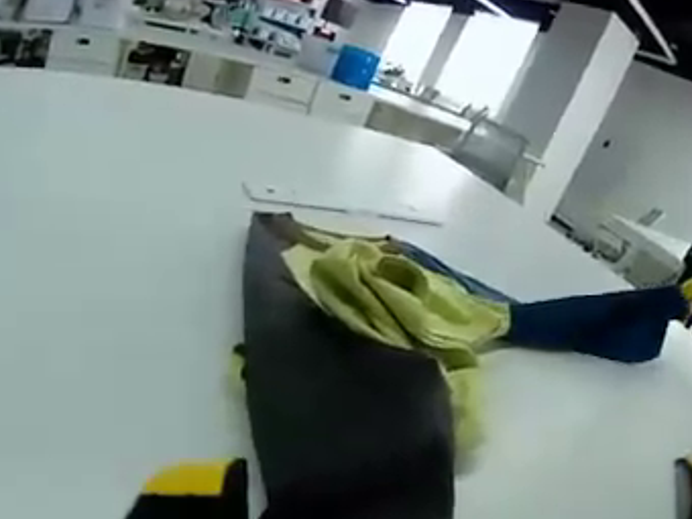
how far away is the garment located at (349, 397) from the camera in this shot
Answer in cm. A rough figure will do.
22
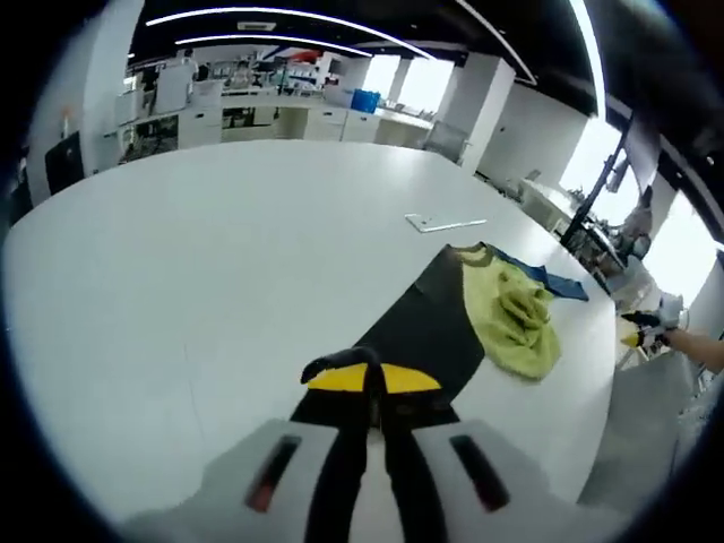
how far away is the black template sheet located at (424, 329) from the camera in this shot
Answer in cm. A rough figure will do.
29
